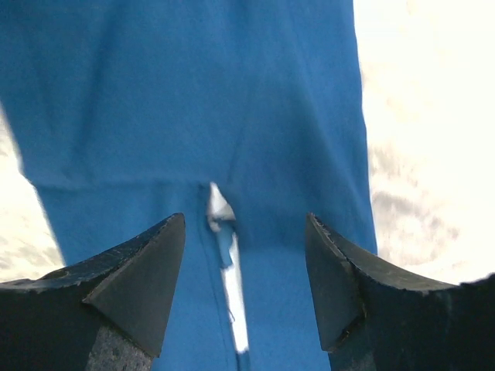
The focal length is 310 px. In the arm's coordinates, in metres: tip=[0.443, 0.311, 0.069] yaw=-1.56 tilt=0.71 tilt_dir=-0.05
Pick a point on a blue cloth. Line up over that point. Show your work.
Blue cloth: at (140, 102)
Going straight down, the gripper lands at: (242, 201)
Gap right in the image ≈ -0.060 m
Gap up in the image ≈ 0.062 m
Image right, in the arm's axes = (cos(yaw), sin(yaw)) = (cos(-1.56), sin(-1.56)) = (0.011, -1.000)
Image up, in the arm's axes = (-sin(yaw), cos(yaw)) = (1.000, 0.011)
Move = gap right × image right + gap up × image up = -0.060 × (0.011, -1.000) + 0.062 × (1.000, 0.011) = (0.061, 0.061) m
Target = tip + move = (0.443, 0.311) + (0.061, 0.061) = (0.504, 0.372) m
Distance to move = √(0.061² + 0.061²) = 0.086 m
Lined up before moving (within 0.02 m)? 0.086 ≥ 0.02, so no
